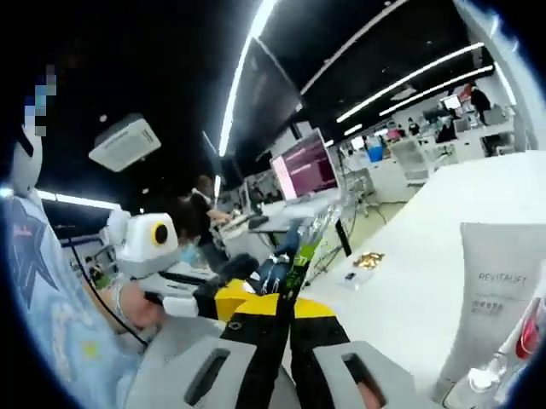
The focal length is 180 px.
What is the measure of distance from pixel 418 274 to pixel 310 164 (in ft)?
1.747

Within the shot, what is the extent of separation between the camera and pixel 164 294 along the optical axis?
0.119 metres

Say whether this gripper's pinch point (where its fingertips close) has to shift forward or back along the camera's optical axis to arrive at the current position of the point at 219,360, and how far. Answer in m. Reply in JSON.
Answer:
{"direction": "back", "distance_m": 0.082}

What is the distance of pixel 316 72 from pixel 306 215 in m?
3.520

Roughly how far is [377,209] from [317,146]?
8.794ft

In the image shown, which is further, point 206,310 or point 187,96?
point 187,96

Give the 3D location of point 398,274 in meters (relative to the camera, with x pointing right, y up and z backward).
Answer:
(0.217, -0.117, -0.277)

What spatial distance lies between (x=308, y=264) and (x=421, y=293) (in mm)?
237

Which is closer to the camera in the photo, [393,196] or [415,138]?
[415,138]

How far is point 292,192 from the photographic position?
0.813 m

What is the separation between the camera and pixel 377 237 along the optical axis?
46.1 cm

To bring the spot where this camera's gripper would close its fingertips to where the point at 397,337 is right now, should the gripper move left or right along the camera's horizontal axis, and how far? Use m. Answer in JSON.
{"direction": "right", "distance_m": 0.137}

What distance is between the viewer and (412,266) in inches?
10.82

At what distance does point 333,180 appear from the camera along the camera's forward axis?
607 mm

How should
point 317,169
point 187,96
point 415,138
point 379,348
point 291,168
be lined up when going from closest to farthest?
point 379,348, point 317,169, point 291,168, point 415,138, point 187,96

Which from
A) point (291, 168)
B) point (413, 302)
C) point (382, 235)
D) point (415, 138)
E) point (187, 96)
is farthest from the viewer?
point (187, 96)

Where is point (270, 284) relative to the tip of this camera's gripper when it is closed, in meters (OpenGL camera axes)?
(-0.024, -0.009, -0.026)

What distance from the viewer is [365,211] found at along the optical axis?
2836 millimetres

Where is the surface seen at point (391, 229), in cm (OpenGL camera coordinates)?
(31.0, -4.9, -45.7)

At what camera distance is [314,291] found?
36.3cm

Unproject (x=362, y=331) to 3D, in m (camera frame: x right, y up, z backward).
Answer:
(0.114, -0.174, -0.205)

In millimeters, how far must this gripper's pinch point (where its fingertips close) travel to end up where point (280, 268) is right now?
38

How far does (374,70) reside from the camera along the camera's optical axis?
2.840 meters

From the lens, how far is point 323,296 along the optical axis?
1.090 feet

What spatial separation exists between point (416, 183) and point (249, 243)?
1918 millimetres

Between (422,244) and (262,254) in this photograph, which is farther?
(262,254)

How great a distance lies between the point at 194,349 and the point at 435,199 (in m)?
0.697
